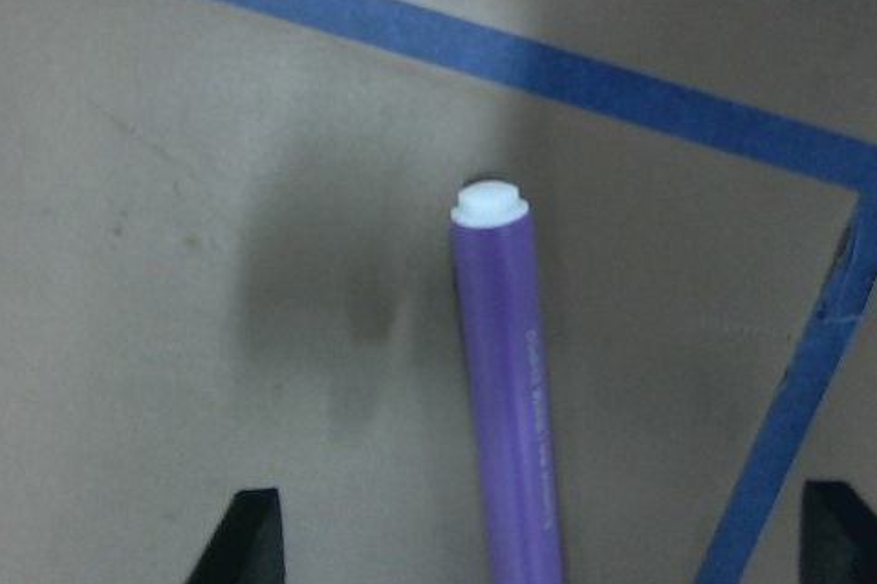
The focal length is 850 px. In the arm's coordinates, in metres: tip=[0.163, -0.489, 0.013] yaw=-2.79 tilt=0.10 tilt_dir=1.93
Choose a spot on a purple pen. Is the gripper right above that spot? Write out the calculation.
Purple pen: at (491, 215)
Going straight down, the gripper lands at: (529, 452)
Offset right in the picture ~ -0.006 m
Offset up in the picture ~ 0.052 m
Picture right, in the arm's axes = (cos(yaw), sin(yaw)) = (cos(-2.79), sin(-2.79)) = (-0.939, -0.344)
Picture up, in the arm's axes = (-sin(yaw), cos(yaw)) = (0.344, -0.939)
Move = offset right * picture right + offset up * picture up = -0.006 * (-0.939, -0.344) + 0.052 * (0.344, -0.939) = (0.024, -0.047) m
New position = tip + move = (0.163, -0.489) + (0.024, -0.047) = (0.187, -0.536) m
Distance to move = sqrt(0.024**2 + (-0.047)**2) = 0.053 m
Lined up (within 0.02 m)? 0.053 >= 0.02, so no
